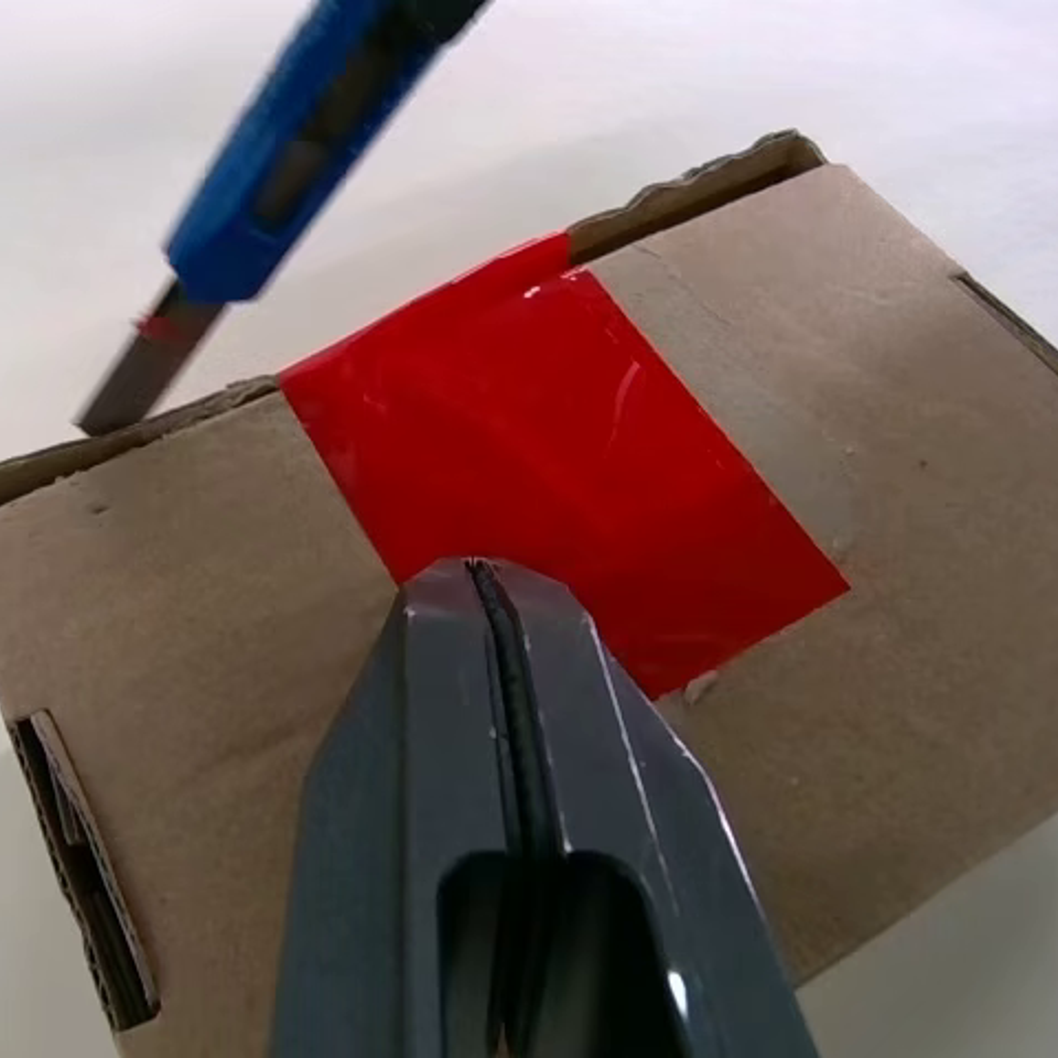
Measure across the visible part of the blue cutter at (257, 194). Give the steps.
Actual size: about 1.3 cm
Edge pixels: (213, 159), (305, 231)
Apparent size = sqrt((305 - 213)^2 + (231 - 159)^2) = 117 px
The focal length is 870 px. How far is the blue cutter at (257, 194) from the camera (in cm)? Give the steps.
Distance from the camera = focal length * actual size / apparent size = 870 * 1.3 / 117 = 9.7 cm
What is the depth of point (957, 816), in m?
0.092
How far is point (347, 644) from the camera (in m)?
0.099
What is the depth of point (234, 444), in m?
0.115
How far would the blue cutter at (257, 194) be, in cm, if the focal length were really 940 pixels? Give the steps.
Distance from the camera = focal length * actual size / apparent size = 940 * 1.3 / 117 = 10.4 cm
